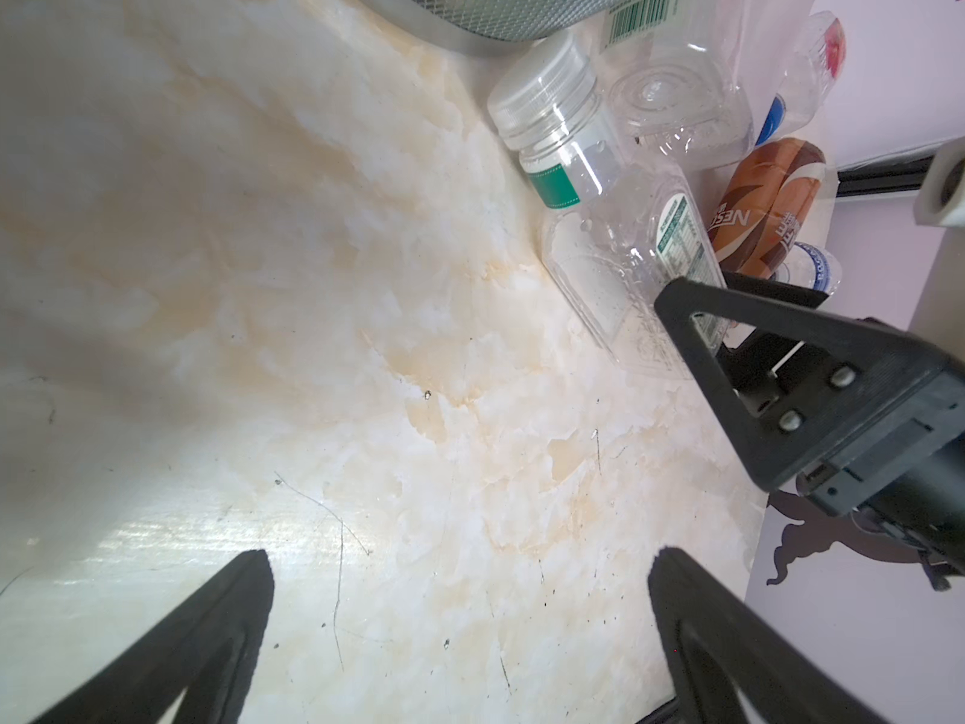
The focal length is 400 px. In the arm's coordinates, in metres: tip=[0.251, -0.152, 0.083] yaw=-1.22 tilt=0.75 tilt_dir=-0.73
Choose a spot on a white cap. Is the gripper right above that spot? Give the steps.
White cap: pixel (541, 92)
Where the gripper would land: (326, 467)
Error right in the image ≈ 0.081 m
Error up in the image ≈ 0.134 m
Image right, in the arm's axes = (cos(yaw), sin(yaw)) = (cos(-1.22), sin(-1.22)) = (0.344, -0.939)
Image up, in the arm's axes = (-sin(yaw), cos(yaw)) = (0.939, 0.344)
Move = error right × image right + error up × image up = 0.081 × (0.344, -0.939) + 0.134 × (0.939, 0.344) = (0.154, -0.030) m
Goal = tip + move = (0.251, -0.152) + (0.154, -0.030) = (0.405, -0.182) m
Distance to move = √(0.154² + (-0.030)²) = 0.157 m
Lined up (within 0.02 m)? 0.157 ≥ 0.02, so no
